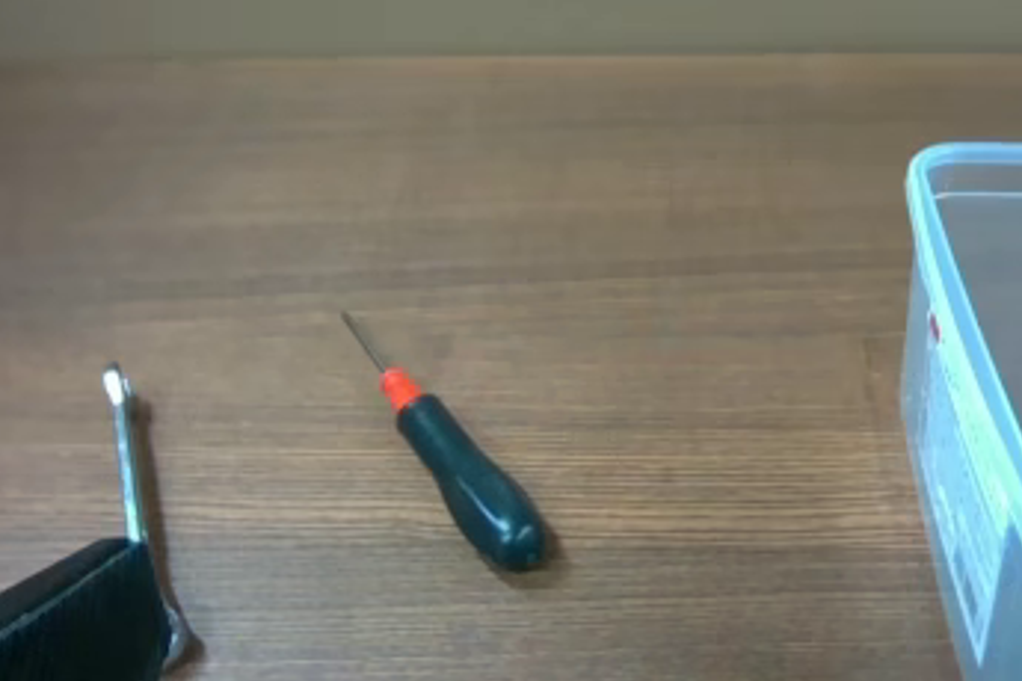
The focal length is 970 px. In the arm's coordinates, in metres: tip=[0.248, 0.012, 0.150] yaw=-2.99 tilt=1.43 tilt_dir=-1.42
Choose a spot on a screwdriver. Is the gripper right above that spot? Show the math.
Screwdriver: pixel (499, 522)
Spot straight below the gripper: below the picture
Error right in the picture ≈ -0.038 m
Error up in the picture ≈ 0.132 m
Picture right, in the arm's axes = (cos(yaw), sin(yaw)) = (cos(-2.99), sin(-2.99)) = (-0.989, -0.151)
Picture up, in the arm's axes = (-sin(yaw), cos(yaw)) = (0.151, -0.989)
Move = error right × picture right + error up × picture up = -0.038 × (-0.989, -0.151) + 0.132 × (0.151, -0.989) = (0.058, -0.125) m
Target = tip + move = (0.248, 0.012) + (0.058, -0.125) = (0.306, -0.113) m
Distance to move = √(0.058² + (-0.125)²) = 0.138 m
Lined up (within 0.02 m)? 0.138 ≥ 0.02, so no
